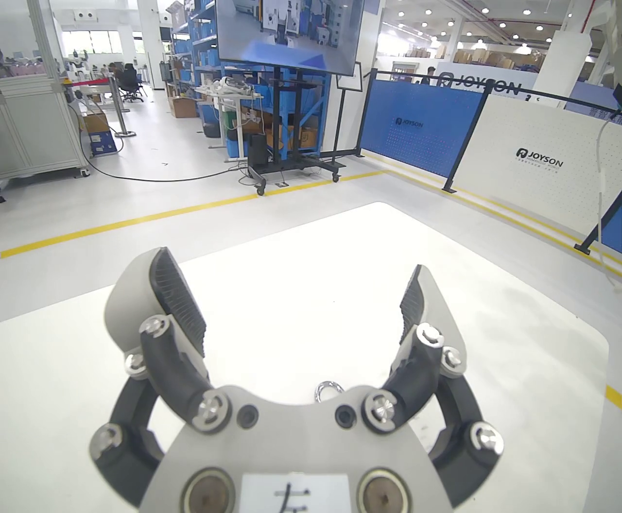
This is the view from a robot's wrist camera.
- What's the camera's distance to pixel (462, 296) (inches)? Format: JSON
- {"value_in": 16.6}
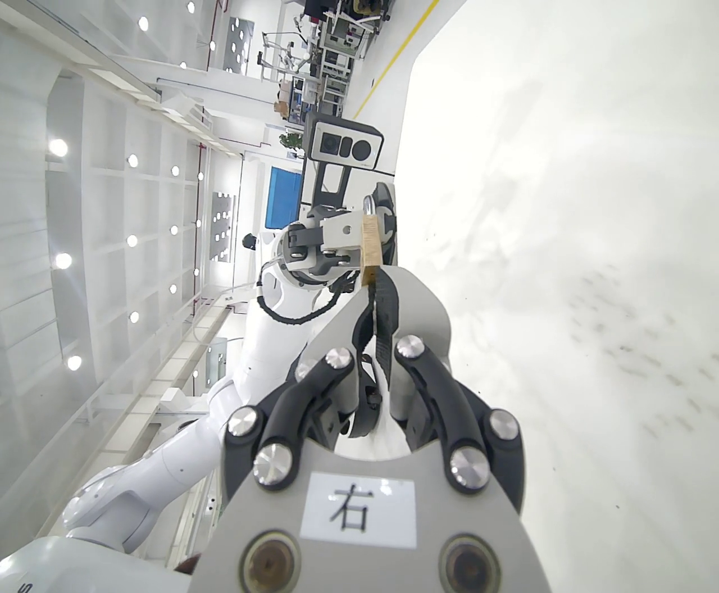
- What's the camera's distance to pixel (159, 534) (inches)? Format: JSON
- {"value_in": 142.1}
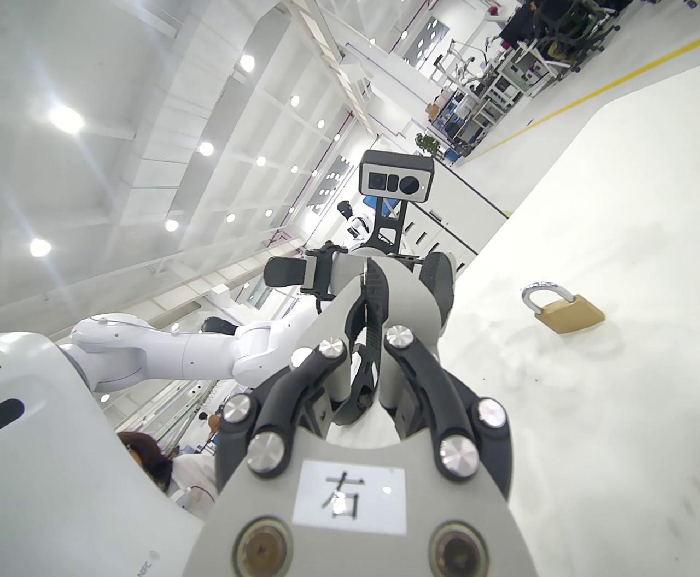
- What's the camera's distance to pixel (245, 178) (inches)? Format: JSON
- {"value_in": 184.4}
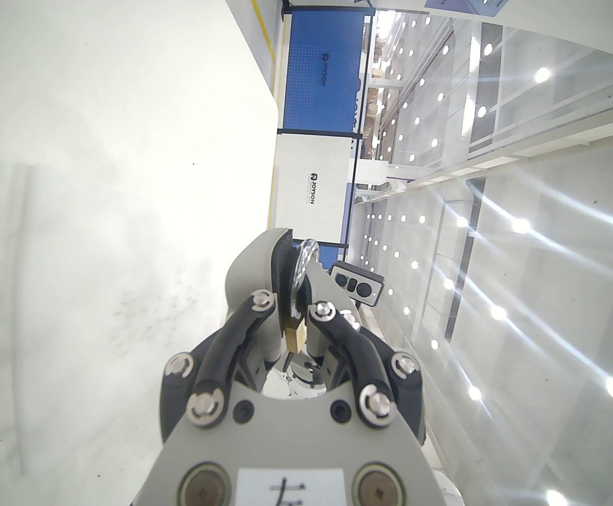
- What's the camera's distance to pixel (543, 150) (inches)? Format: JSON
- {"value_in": 113.1}
